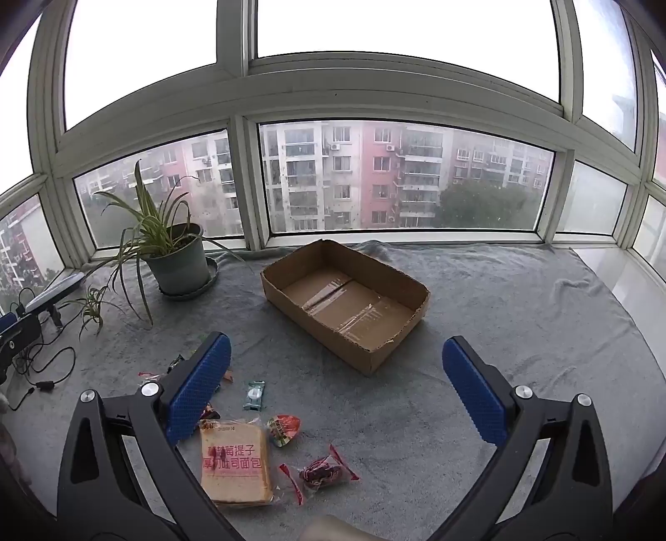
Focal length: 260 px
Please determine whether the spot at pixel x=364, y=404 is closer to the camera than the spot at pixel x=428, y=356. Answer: yes
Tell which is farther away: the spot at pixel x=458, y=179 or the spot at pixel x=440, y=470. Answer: spot at pixel x=458, y=179
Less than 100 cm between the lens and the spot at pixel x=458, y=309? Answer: yes
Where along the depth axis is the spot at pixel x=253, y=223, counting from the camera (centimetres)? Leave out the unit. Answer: 57.4
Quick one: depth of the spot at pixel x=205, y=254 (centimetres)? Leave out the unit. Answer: 60.7
